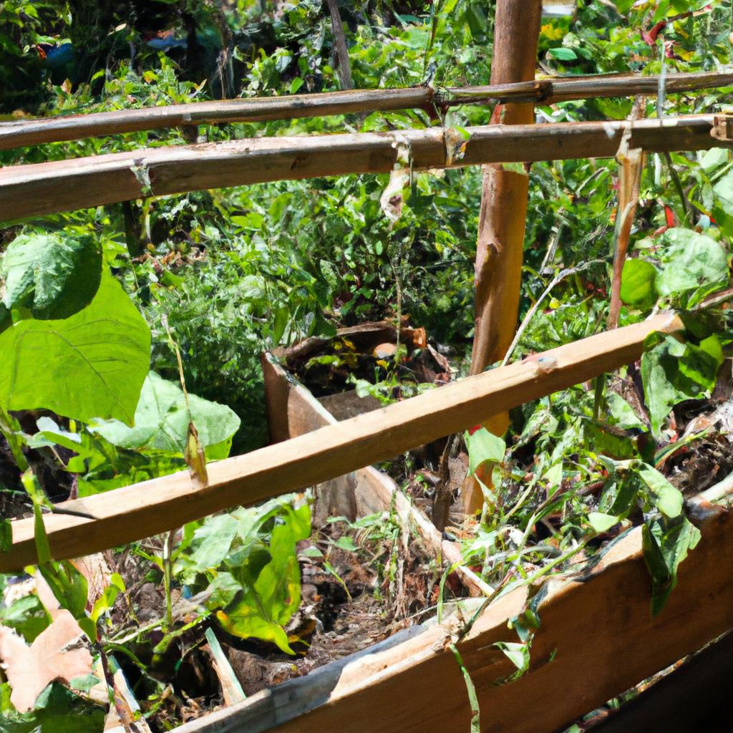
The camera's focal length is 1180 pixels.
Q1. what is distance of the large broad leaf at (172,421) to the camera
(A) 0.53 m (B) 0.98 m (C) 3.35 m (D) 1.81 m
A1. (D) 1.81 m

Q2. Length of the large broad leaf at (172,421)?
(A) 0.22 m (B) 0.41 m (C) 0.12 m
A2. (A) 0.22 m

